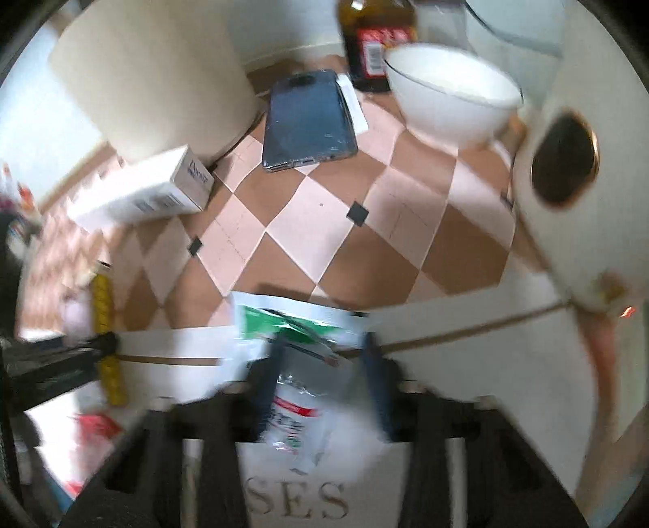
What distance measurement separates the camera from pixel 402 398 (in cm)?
7.5

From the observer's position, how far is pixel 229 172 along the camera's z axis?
206mm

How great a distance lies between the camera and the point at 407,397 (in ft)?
0.246

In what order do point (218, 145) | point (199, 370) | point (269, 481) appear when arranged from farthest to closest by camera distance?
point (218, 145), point (199, 370), point (269, 481)

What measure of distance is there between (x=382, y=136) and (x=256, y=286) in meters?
0.166

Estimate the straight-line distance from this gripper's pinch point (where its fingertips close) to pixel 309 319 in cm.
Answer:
1.8

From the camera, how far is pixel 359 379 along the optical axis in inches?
5.28

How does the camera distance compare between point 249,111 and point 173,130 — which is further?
point 249,111

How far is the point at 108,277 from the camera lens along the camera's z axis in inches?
7.64

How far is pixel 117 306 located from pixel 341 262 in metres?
0.214

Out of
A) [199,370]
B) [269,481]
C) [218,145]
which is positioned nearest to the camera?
[269,481]

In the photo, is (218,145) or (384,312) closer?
(384,312)

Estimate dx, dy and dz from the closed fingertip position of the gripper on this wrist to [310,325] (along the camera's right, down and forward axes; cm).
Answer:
(-0.8, -0.8, 1.0)

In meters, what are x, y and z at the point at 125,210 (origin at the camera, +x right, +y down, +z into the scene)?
(-0.189, -0.062, 0.178)

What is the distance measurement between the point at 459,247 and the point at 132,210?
277 millimetres

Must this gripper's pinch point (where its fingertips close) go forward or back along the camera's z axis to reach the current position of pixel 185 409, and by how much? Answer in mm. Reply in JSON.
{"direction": "back", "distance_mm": 59}

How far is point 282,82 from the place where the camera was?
0.241 m

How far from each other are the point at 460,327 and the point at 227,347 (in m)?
0.149

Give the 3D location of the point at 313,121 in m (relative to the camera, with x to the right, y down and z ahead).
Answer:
(-0.009, -0.145, 0.205)

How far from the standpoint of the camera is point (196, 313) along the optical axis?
0.536 feet

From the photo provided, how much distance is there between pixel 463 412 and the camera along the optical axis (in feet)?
0.222

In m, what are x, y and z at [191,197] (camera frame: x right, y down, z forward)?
(-0.106, -0.063, 0.175)

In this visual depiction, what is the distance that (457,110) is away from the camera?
0.137 meters

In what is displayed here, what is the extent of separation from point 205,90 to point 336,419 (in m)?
0.269

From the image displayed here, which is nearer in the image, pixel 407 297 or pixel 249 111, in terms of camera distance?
pixel 407 297

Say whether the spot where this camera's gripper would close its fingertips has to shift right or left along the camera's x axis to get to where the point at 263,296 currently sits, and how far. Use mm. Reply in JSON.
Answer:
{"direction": "left", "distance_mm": 37}

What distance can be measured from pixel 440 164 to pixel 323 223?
112 mm
